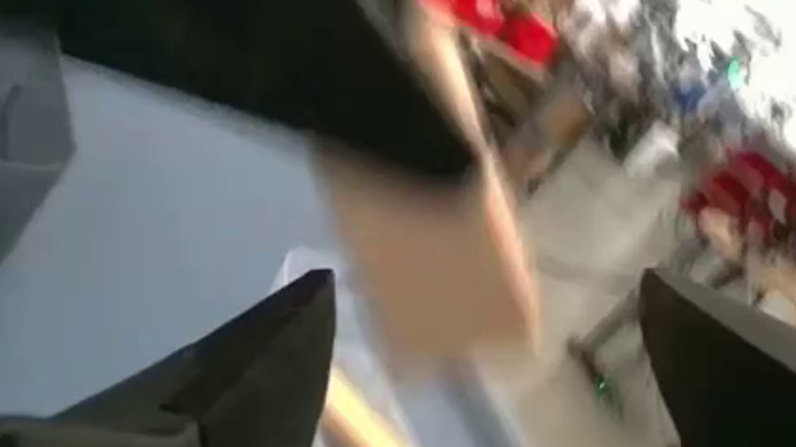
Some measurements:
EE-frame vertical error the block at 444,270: 5 millimeters up.
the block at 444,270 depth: 106 millimeters.
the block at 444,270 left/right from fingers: 8 millimeters to the left.
